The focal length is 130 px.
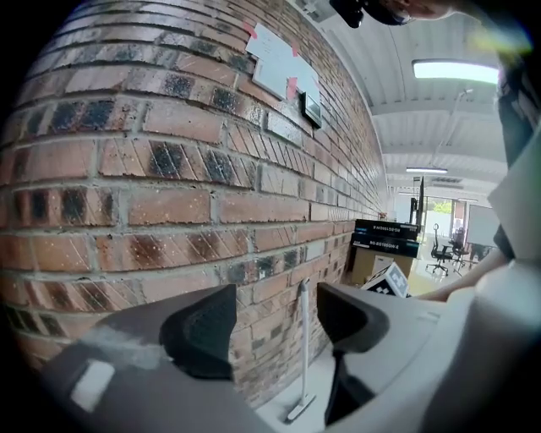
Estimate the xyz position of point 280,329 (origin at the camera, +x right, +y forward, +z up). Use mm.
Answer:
(13, 329, -339)

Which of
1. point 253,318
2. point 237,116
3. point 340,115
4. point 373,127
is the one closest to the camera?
point 237,116

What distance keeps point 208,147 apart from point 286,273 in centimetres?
31.4

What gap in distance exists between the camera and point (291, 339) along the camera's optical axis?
38.7cm

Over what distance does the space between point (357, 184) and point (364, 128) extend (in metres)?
0.693

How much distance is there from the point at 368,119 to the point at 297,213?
1.746 meters

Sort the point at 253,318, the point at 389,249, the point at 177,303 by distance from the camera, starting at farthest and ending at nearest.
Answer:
the point at 389,249, the point at 253,318, the point at 177,303

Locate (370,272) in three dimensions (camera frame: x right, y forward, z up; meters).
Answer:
(0.538, 0.602, -0.295)

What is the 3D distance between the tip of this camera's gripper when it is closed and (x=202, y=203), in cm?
14.9

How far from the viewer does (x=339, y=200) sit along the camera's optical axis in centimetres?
48.9

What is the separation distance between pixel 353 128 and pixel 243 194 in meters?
0.843

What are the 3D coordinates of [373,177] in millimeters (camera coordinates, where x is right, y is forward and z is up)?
(1028, 1126, 464)

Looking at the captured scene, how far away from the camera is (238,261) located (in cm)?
21.8

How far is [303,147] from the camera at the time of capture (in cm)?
30.0

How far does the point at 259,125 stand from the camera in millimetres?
209

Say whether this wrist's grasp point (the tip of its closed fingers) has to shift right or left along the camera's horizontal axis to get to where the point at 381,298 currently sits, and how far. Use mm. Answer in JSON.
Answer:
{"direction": "right", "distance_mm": 47}

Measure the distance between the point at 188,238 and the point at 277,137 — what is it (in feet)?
0.826

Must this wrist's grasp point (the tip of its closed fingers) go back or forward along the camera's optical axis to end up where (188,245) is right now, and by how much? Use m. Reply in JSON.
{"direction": "forward", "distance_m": 0.050}

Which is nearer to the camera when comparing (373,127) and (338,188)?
(338,188)

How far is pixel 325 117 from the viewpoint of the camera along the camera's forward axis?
0.367 m

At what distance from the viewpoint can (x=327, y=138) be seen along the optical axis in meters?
0.386

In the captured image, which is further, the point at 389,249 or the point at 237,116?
the point at 389,249

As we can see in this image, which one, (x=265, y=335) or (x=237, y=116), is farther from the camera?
(x=265, y=335)

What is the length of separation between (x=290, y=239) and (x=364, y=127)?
4.235 ft

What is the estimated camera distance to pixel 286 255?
304 millimetres

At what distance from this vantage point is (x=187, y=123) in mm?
132

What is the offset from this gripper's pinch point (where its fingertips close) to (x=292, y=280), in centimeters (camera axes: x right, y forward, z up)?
(3.6, 22.2, -11.0)
